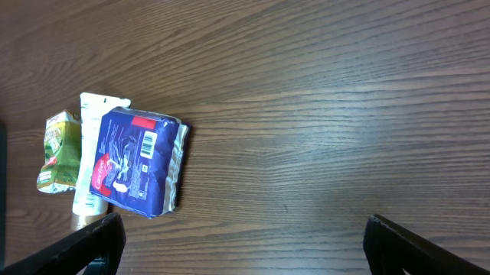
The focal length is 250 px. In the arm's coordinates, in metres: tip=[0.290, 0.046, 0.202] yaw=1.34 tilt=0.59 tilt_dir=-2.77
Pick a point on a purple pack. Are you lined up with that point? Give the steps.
Purple pack: pixel (143, 136)
Spot straight below the gripper: (307, 174)
Error right in the picture ≈ -0.196 m
Error up in the picture ≈ 0.044 m
Picture right, in the arm's axes = (cos(yaw), sin(yaw)) = (cos(1.34), sin(1.34)) = (0.229, 0.973)
Picture up, in the arm's axes = (-sin(yaw), cos(yaw)) = (-0.973, 0.229)
Move = error right × picture right + error up × picture up = -0.196 × (0.229, 0.973) + 0.044 × (-0.973, 0.229) = (-0.088, -0.181) m
Target = tip + move = (0.290, 0.046) + (-0.088, -0.181) = (0.202, -0.135) m
Length of the move = √((-0.088)² + (-0.181)²) = 0.201 m
Lined up (within 0.02 m)? 0.201 ≥ 0.02, so no
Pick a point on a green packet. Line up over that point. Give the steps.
Green packet: pixel (57, 178)
Spot straight below the gripper: (307, 174)
Error right in the picture ≈ -0.370 m
Error up in the picture ≈ -0.019 m
Picture right, in the arm's axes = (cos(yaw), sin(yaw)) = (cos(1.34), sin(1.34)) = (0.229, 0.973)
Picture up, in the arm's axes = (-sin(yaw), cos(yaw)) = (-0.973, 0.229)
Move = error right × picture right + error up × picture up = -0.370 × (0.229, 0.973) + (-0.019) × (-0.973, 0.229) = (-0.066, -0.364) m
Target = tip + move = (0.290, 0.046) + (-0.066, -0.364) = (0.224, -0.318) m
Length of the move = √((-0.066)² + (-0.364)²) = 0.370 m
Already lined up (within 0.02 m)? 0.370 ≥ 0.02, so no
